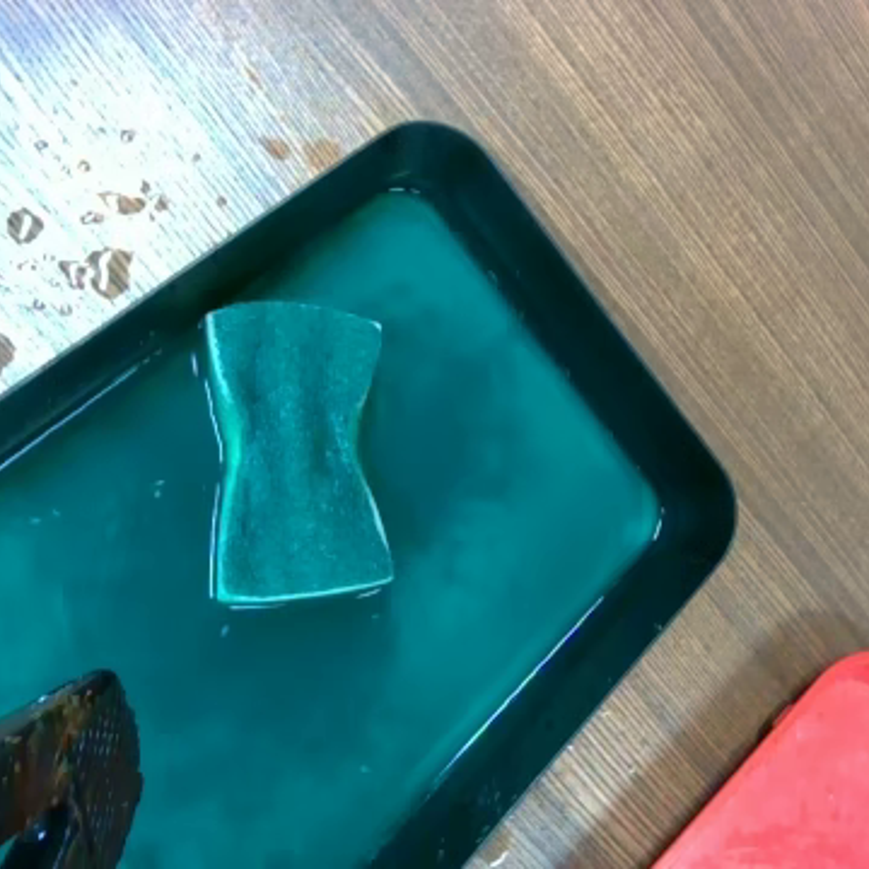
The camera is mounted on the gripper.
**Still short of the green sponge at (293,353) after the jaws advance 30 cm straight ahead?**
Nope

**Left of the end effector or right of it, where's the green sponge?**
left

